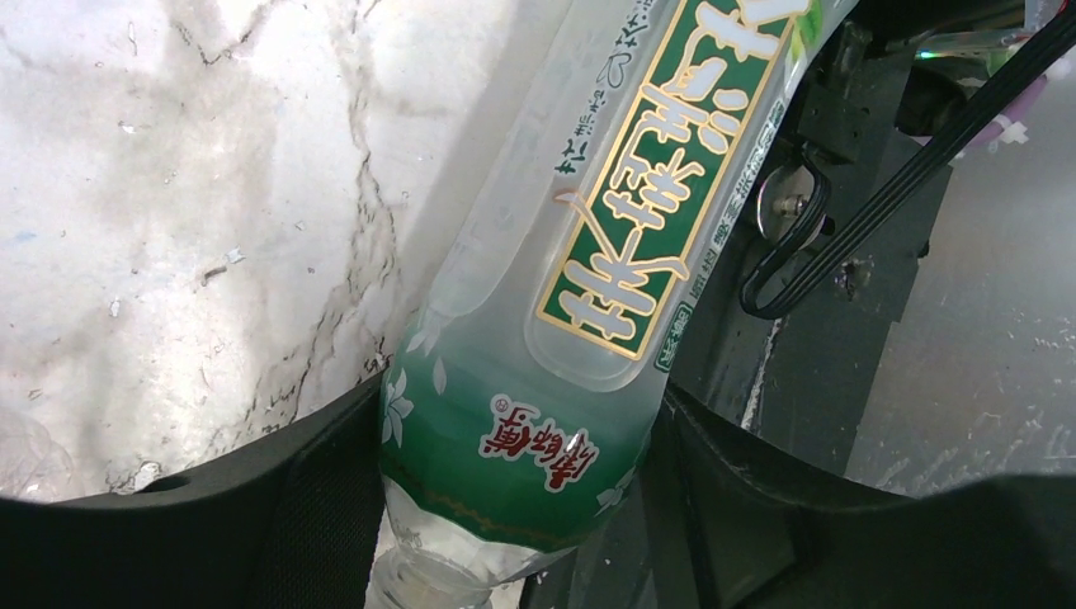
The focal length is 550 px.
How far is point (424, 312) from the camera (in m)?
0.11
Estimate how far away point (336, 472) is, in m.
0.10
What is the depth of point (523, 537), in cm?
10.5
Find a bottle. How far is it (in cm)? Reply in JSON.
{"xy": [528, 373], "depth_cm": 10.0}
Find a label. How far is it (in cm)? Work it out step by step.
Location: (674, 335)
Edges: (660, 369), (686, 303)
Size in pixels = √((686 − 660)² + (369 − 303)²) = 71 px
True size ≈ 1.4 cm
Depth = focal length × true size ÷ size in pixels = 550 × 1.4 ÷ 71 = 10.8 cm
